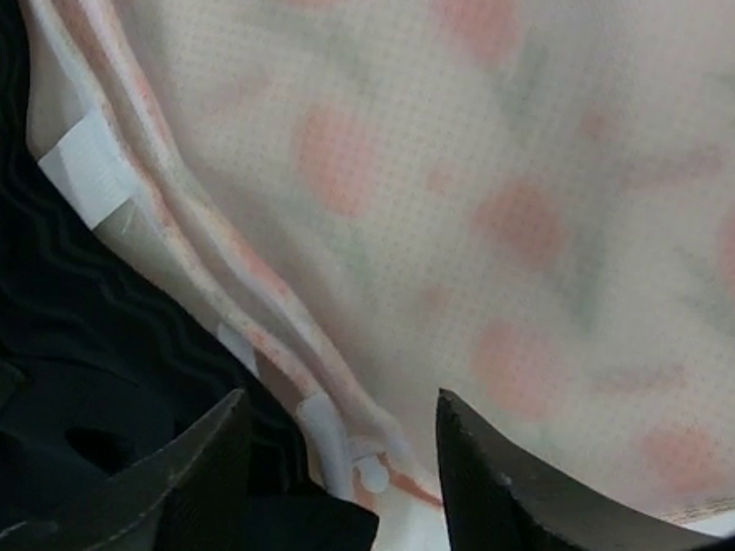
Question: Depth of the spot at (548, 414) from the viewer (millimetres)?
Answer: Approx. 172 millimetres.

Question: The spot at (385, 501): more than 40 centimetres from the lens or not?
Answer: No.

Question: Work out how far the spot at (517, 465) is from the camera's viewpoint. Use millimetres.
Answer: Approx. 100 millimetres.

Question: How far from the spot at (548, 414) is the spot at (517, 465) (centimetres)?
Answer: Approx. 7.7 centimetres.

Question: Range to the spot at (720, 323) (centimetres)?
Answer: Approx. 15.6 centimetres.

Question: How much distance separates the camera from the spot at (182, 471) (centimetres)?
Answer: Approx. 9.6 centimetres.

